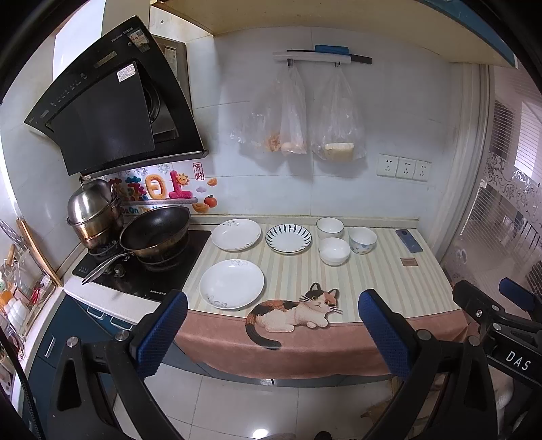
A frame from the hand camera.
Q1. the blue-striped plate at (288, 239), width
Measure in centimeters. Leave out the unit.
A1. 19

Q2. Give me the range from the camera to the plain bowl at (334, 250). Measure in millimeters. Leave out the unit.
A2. 753

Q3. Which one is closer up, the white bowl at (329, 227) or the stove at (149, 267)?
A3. stove

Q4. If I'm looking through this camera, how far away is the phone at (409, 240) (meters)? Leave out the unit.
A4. 0.78

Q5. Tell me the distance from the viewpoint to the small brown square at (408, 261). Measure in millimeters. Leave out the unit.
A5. 689

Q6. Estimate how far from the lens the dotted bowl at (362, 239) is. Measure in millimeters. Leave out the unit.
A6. 776

